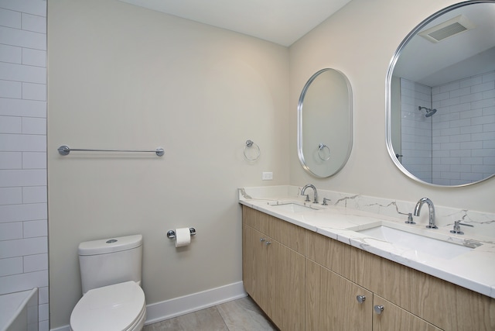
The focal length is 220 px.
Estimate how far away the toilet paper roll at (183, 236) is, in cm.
180.0
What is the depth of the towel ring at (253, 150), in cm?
217.2
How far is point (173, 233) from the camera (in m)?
1.825
